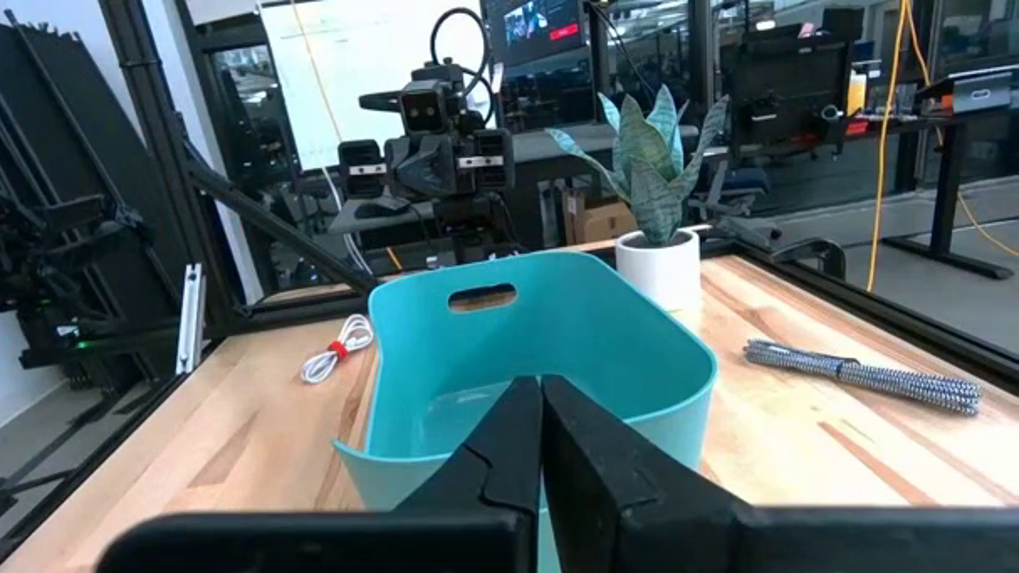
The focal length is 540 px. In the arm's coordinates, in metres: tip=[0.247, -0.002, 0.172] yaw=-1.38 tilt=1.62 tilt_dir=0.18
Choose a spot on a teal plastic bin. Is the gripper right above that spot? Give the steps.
Teal plastic bin: pixel (580, 328)
Going straight down, the gripper lands: below the picture
Offset right in the picture ≈ 0.048 m
Offset up in the picture ≈ 0.320 m
Picture right, in the arm's axes = (cos(yaw), sin(yaw)) = (cos(-1.38), sin(-1.38)) = (0.190, -0.982)
Picture up, in the arm's axes = (-sin(yaw), cos(yaw)) = (0.982, 0.190)
Move = offset right × picture right + offset up × picture up = 0.048 × (0.190, -0.982) + 0.320 × (0.982, 0.190) = (0.323, 0.014) m
Target = tip + move = (0.247, -0.002) + (0.323, 0.014) = (0.570, 0.012) m
Distance to move = √(0.323² + 0.014²) = 0.323 m
Lined up (within 0.02 m)? 0.323 ≥ 0.02, so no
